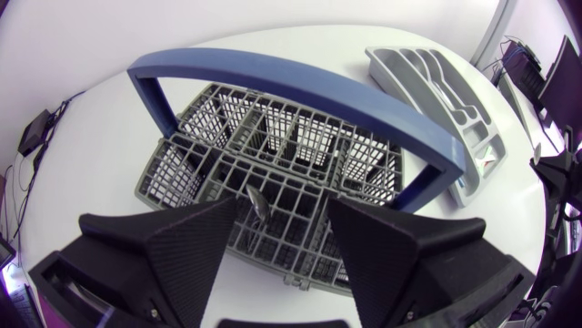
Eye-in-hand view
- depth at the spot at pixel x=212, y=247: 76 millimeters
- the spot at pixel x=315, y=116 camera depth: 193 millimeters
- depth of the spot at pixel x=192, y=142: 176 millimeters
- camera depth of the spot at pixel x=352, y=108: 72 millimeters
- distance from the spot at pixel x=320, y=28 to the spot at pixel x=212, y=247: 601 millimeters
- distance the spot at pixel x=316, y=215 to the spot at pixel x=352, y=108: 97 millimeters
